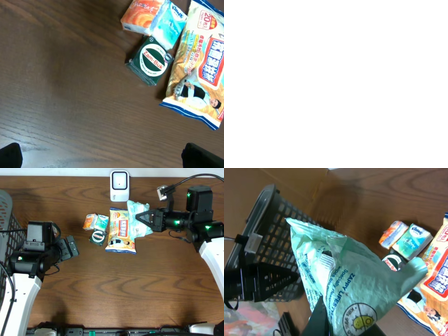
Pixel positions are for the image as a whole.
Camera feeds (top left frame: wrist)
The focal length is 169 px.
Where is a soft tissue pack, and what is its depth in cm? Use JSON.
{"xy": [167, 23], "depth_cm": 28.7}
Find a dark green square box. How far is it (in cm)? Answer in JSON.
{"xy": [151, 61], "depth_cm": 28.5}
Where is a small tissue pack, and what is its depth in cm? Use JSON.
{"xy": [141, 15], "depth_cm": 26.1}
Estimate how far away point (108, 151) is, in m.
0.292
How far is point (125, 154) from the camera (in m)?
0.300
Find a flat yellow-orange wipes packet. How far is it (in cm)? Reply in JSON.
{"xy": [205, 57], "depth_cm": 30.1}
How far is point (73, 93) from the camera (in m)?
0.275
